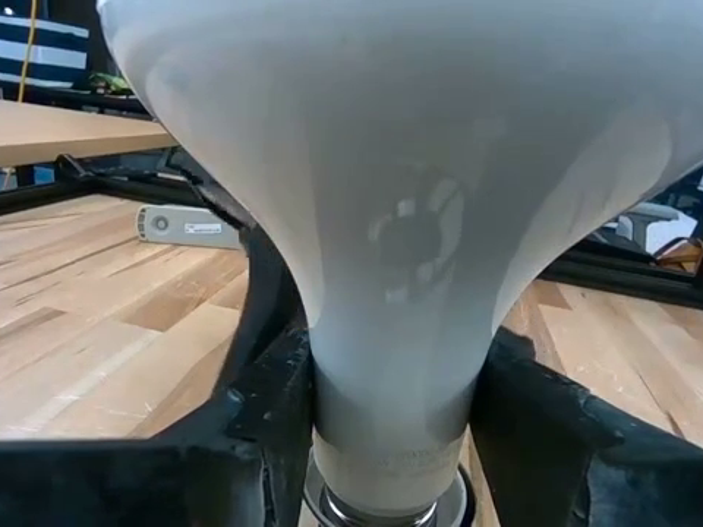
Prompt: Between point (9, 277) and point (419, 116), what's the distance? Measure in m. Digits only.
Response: 0.379

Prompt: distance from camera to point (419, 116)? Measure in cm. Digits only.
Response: 5.5

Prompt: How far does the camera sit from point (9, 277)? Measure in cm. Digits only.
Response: 33.4

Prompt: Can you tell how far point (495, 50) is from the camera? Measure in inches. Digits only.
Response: 2.0

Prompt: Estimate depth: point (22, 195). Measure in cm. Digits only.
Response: 48.7

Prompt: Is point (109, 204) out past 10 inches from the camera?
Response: yes

